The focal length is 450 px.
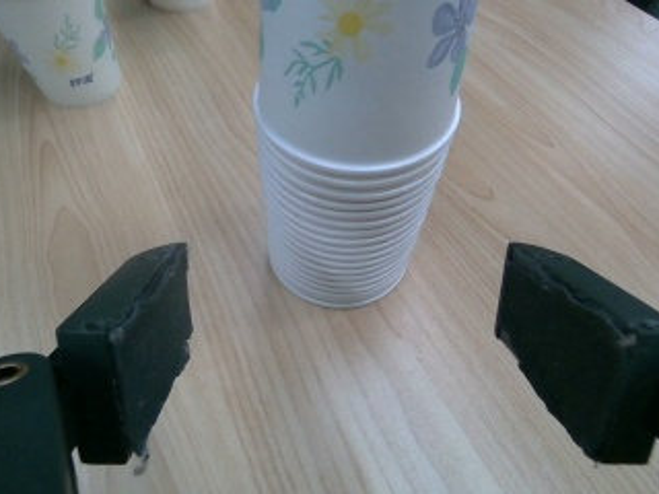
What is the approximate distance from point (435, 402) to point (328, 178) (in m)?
0.112

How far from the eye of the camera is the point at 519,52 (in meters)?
0.345

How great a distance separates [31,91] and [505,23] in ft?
1.186

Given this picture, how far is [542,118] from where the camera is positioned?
30.3cm

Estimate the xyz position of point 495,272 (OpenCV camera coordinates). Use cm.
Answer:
(8.5, 1.3, 23.3)

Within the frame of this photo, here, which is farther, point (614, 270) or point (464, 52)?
point (614, 270)

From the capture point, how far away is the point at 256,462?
0.177m

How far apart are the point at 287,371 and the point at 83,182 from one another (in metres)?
0.165

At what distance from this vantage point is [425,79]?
12.2 centimetres

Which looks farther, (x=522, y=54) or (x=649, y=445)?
(x=522, y=54)

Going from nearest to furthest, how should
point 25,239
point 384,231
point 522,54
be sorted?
point 384,231 → point 25,239 → point 522,54

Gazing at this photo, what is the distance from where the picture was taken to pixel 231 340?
205 mm

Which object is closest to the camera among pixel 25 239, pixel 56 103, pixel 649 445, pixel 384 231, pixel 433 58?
pixel 649 445

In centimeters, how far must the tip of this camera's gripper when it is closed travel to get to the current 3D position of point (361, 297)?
10.1

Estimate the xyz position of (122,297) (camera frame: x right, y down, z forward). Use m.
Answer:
(-0.034, 0.008, 0.073)

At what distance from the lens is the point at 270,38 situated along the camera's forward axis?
122 millimetres

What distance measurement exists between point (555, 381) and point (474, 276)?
0.153 metres

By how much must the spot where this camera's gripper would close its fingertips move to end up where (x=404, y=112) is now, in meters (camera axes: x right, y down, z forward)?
(0.018, -0.045, 0.015)

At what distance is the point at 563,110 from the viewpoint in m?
0.308

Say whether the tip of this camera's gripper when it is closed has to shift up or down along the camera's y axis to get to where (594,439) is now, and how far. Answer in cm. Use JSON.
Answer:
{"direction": "down", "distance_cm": 2.4}

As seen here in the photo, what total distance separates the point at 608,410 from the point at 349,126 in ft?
0.301

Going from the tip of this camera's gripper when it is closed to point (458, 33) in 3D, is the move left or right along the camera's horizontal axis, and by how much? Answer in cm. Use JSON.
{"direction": "right", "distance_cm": 3.0}

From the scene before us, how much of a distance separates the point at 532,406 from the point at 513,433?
15 millimetres

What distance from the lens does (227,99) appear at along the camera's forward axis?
299 millimetres

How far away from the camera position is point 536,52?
345 millimetres

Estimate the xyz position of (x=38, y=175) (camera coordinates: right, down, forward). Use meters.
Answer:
(-0.172, -0.042, 0.254)

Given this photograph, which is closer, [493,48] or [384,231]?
[384,231]
